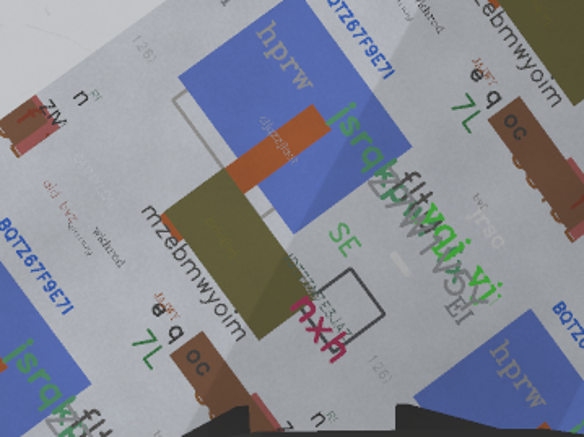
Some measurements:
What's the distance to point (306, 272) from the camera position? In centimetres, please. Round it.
About 15 cm.
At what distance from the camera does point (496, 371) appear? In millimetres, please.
I'd say 154 mm.
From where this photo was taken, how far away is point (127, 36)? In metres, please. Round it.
I'd say 0.14 m.
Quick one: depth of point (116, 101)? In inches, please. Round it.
Point (116, 101) sits about 6 in away.
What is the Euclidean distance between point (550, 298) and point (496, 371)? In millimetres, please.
I'd say 23 mm.
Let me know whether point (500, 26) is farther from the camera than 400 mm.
No
